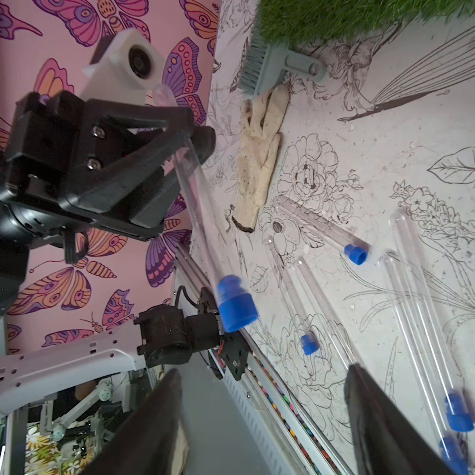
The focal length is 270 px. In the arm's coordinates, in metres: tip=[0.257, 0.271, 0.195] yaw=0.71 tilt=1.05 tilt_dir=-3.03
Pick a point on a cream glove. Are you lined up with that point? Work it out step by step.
Cream glove: pixel (263, 160)
Spot straight below the gripper: (469, 314)
Gap right in the picture ≈ -0.246 m
Gap up in the picture ≈ 0.165 m
Picture right, in the arm's axes = (cos(yaw), sin(yaw)) = (cos(0.71), sin(0.71)) = (0.758, 0.652)
Picture up, in the arm's axes = (-sin(yaw), cos(yaw)) = (-0.652, 0.758)
Move = gap right × picture right + gap up × picture up = -0.246 × (0.758, 0.652) + 0.165 × (-0.652, 0.758) = (-0.294, -0.035) m
Goal = tip + move = (0.257, 0.271) + (-0.294, -0.035) = (-0.037, 0.236) m
Distance to move = √((-0.294)² + (-0.035)²) = 0.296 m
Lined up (within 0.02 m)? 0.296 ≥ 0.02, so no
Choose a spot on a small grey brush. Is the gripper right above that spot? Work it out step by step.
Small grey brush: pixel (273, 67)
Spot straight below the gripper: (469, 314)
Gap right in the picture ≈ -0.225 m
Gap up in the picture ≈ 0.288 m
Picture right, in the arm's axes = (cos(yaw), sin(yaw)) = (cos(0.71), sin(0.71)) = (0.758, 0.652)
Picture up, in the arm's axes = (-sin(yaw), cos(yaw)) = (-0.652, 0.758)
Move = gap right × picture right + gap up × picture up = -0.225 × (0.758, 0.652) + 0.288 × (-0.652, 0.758) = (-0.358, 0.072) m
Goal = tip + move = (0.257, 0.271) + (-0.358, 0.072) = (-0.101, 0.343) m
Distance to move = √((-0.358)² + 0.072²) = 0.365 m
Lined up (within 0.02 m)? 0.365 ≥ 0.02, so no
